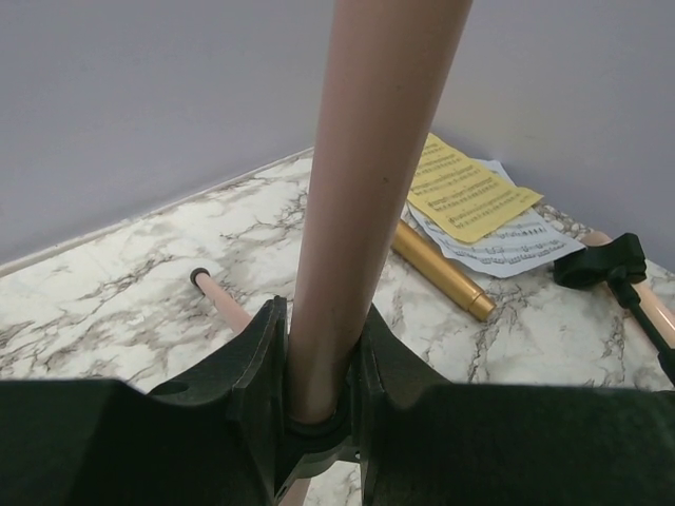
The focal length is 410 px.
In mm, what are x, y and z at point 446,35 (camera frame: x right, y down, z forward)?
(16, -35, 64)

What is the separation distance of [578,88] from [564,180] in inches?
5.70

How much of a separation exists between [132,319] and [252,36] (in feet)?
1.16

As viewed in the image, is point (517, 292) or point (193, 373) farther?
point (517, 292)

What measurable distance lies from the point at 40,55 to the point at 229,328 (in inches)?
11.46

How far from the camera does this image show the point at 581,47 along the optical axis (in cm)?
59.0

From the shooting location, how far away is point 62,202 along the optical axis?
43.6cm

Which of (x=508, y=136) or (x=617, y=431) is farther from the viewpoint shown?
(x=508, y=136)

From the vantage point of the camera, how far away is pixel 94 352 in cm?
36.7

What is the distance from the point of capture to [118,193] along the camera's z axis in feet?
1.57

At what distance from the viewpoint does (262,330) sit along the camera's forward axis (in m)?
0.11

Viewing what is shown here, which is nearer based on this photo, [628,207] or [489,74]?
[628,207]

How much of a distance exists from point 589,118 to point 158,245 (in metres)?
0.64

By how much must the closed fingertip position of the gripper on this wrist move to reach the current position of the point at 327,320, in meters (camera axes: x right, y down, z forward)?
(0.003, -0.003, -0.047)

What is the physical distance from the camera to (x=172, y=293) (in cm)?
42.8

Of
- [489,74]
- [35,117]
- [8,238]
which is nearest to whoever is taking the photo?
[35,117]

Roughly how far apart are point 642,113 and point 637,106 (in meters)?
0.01

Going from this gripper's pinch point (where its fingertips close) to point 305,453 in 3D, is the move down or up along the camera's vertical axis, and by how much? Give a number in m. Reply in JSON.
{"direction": "down", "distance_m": 0.041}

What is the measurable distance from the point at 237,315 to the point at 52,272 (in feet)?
0.66

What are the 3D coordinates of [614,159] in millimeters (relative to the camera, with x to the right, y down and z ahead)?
(415, -150, 620)

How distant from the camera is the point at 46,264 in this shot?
428 millimetres

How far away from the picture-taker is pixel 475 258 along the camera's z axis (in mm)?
542

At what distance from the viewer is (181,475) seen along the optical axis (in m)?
0.05

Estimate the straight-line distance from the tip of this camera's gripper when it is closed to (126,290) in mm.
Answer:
346

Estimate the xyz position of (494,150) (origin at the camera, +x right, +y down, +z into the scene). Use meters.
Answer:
(0.276, -0.195, 0.743)

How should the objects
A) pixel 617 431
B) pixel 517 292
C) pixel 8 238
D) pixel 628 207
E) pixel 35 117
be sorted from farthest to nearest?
pixel 628 207, pixel 517 292, pixel 8 238, pixel 35 117, pixel 617 431

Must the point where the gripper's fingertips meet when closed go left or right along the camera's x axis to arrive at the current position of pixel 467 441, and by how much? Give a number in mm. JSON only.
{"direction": "right", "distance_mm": 16}
